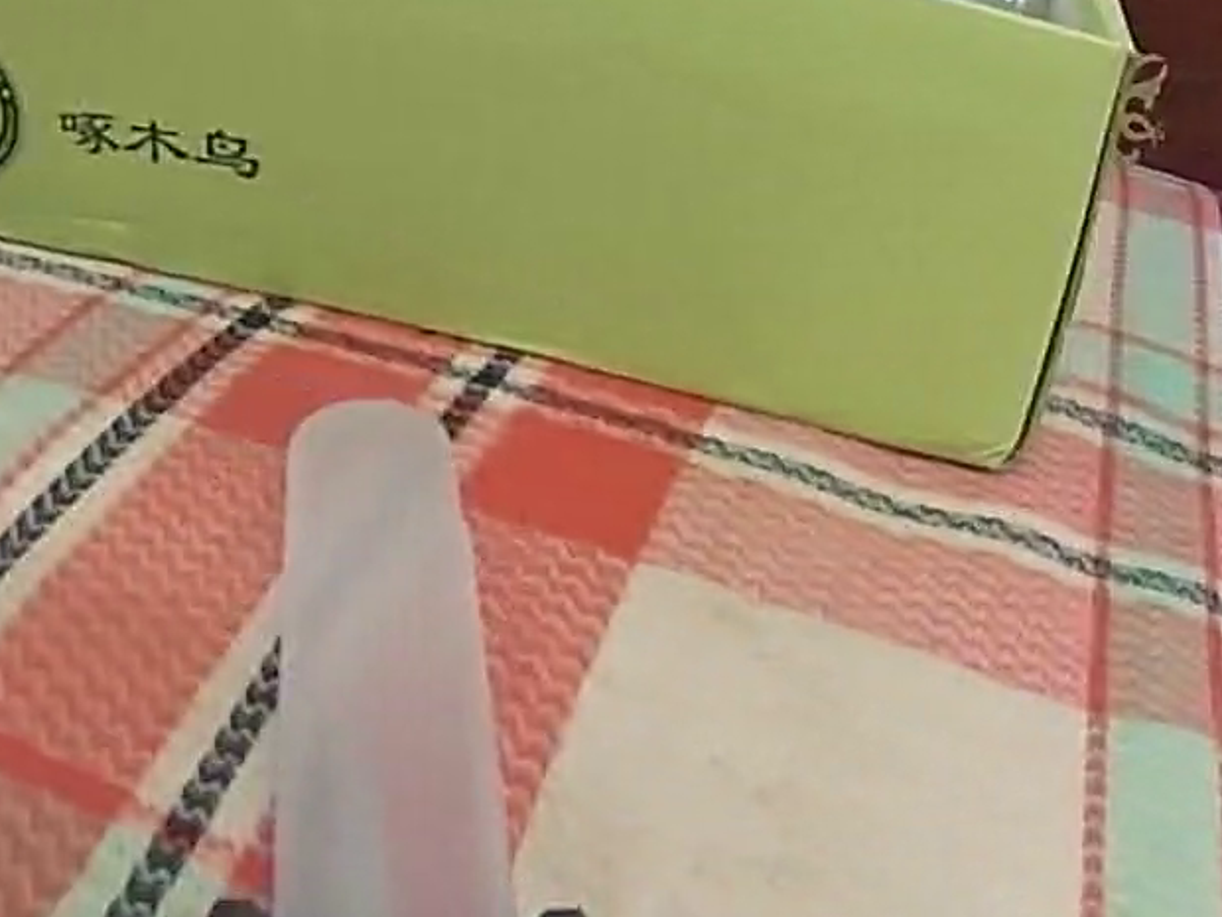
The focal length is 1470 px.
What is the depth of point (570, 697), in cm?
20.8
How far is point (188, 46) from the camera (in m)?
0.27
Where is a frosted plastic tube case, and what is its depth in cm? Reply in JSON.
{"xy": [391, 813], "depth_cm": 14.3}
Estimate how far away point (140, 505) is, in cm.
23.8
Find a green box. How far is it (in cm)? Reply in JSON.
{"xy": [450, 142], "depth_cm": 26.1}
